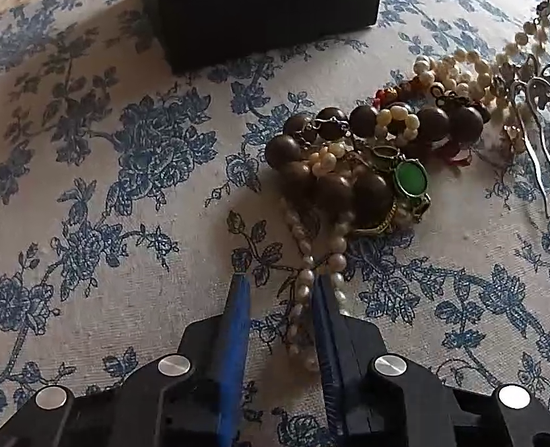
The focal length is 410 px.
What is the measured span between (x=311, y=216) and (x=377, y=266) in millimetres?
30

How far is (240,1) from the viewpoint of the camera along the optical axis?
0.574 ft

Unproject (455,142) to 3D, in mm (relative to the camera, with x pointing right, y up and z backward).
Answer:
(73, 32, -150)

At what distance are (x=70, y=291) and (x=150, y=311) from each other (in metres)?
0.033

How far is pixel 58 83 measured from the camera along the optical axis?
0.201 metres

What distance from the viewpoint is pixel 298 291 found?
0.433 ft

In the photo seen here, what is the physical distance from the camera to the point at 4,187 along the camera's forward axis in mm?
160

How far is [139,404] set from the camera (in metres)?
0.069

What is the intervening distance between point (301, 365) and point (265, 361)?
0.011 meters

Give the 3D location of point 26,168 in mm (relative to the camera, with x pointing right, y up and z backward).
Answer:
(-118, 23, -166)

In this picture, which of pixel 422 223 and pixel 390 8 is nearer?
pixel 422 223

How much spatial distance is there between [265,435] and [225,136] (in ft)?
0.395

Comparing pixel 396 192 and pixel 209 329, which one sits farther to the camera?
pixel 396 192

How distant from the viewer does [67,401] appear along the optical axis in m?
0.067

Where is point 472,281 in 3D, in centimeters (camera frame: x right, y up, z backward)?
(7.1, -2.2, -13.4)

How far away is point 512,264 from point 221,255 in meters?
0.110

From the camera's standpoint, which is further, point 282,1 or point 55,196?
point 282,1

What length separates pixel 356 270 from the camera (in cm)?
13.8

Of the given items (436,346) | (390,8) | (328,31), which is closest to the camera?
(436,346)

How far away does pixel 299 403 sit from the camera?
0.376 ft

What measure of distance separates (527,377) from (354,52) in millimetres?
181

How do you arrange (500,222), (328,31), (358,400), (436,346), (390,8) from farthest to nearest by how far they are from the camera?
(390,8) > (328,31) > (500,222) > (436,346) > (358,400)

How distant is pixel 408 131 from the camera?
0.468 feet
